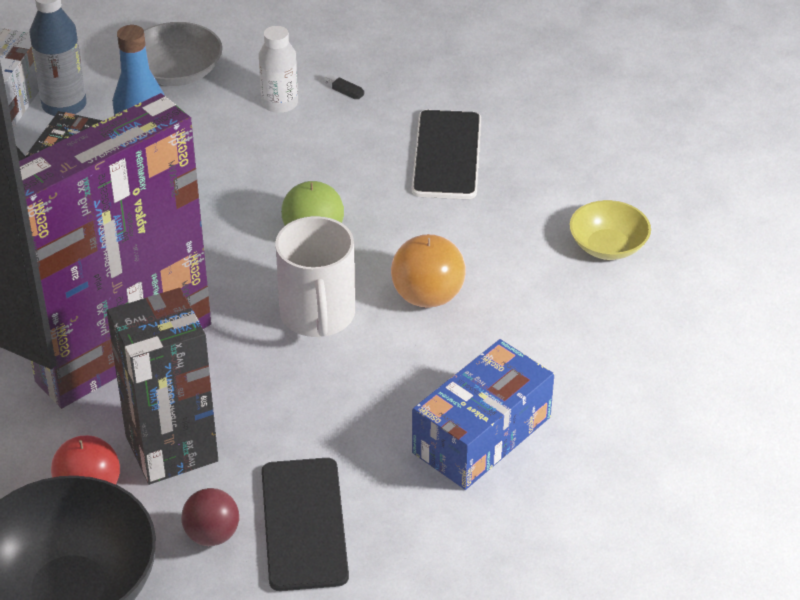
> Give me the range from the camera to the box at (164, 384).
I'd say 5.8 feet.
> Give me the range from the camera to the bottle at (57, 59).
I'd say 7.3 feet.
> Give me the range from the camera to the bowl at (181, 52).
I'd say 7.8 feet.
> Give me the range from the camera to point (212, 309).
I'd say 6.7 feet.
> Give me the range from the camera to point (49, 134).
I'd say 6.8 feet.
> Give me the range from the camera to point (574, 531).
I'd say 6.0 feet.
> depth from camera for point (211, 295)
Roughly 6.7 feet.
